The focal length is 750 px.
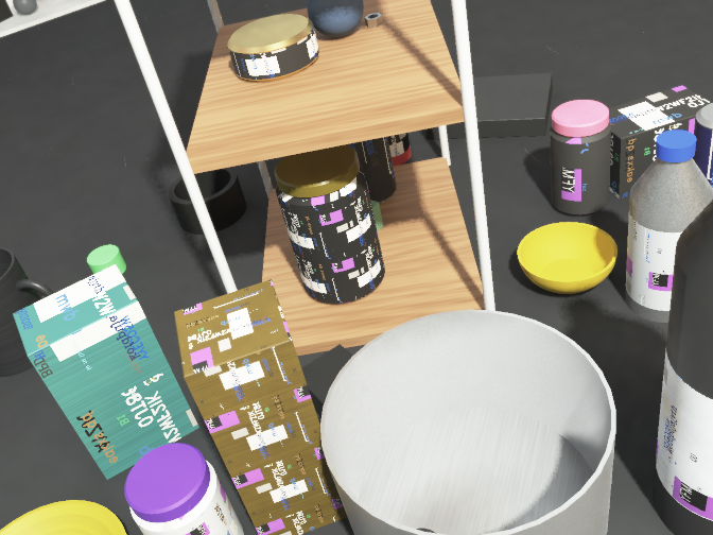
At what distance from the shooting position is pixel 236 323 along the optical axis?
0.501 meters

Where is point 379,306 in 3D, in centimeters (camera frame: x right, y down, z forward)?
(2.3, 4.0, 77.3)

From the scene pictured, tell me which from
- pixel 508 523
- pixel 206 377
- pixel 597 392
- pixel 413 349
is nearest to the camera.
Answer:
pixel 206 377

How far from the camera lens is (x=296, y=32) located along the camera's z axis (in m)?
0.698

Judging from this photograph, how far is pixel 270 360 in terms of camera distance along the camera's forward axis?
1.585ft

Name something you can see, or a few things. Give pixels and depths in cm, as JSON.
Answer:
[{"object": "jar", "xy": [178, 495], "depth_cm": 52.4}, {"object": "can", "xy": [274, 48], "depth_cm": 68.5}, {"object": "bottle", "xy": [662, 222], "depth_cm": 63.4}]

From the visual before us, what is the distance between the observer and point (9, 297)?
774 mm

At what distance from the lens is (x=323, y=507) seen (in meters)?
0.584

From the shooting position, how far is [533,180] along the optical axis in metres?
0.918

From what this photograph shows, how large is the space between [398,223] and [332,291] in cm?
15.3

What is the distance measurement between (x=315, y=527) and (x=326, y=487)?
0.046m

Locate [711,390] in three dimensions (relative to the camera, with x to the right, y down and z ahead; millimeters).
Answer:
(204, 70, 435)

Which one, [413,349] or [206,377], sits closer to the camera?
[206,377]

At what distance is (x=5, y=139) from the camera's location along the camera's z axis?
132.7cm

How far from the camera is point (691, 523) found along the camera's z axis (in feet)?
1.700

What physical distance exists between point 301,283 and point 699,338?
1.564ft

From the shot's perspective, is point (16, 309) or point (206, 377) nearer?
point (206, 377)

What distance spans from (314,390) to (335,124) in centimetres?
23.4
